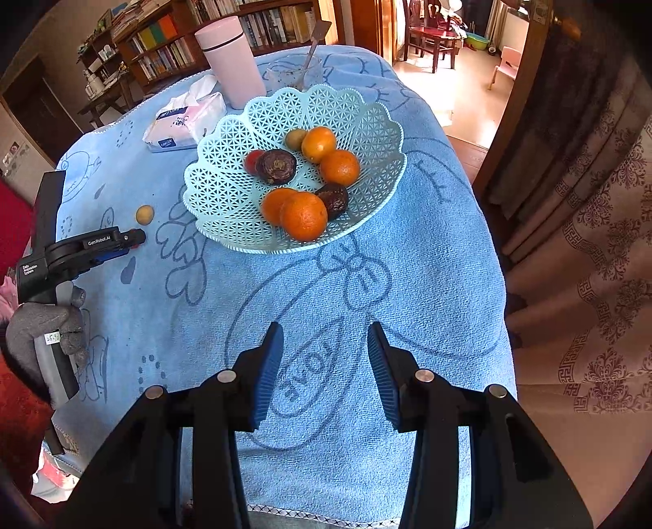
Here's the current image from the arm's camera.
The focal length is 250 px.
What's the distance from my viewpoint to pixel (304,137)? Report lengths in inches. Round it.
10 inches
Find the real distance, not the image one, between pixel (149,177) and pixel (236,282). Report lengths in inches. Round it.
10 inches
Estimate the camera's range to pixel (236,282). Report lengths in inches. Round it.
9 inches
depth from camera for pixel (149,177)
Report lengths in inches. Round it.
12 inches
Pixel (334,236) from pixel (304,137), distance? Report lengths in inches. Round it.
6 inches
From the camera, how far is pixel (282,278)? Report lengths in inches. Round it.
9 inches
